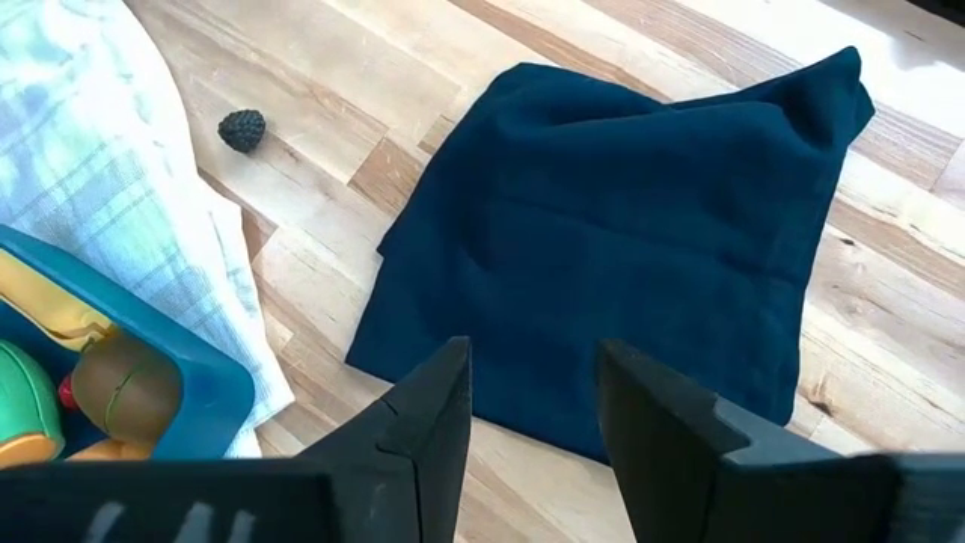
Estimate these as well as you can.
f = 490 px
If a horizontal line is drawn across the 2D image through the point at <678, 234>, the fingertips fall below it.
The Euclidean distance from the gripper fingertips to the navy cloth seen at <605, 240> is 7 inches.
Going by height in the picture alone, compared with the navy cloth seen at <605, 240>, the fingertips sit lower.
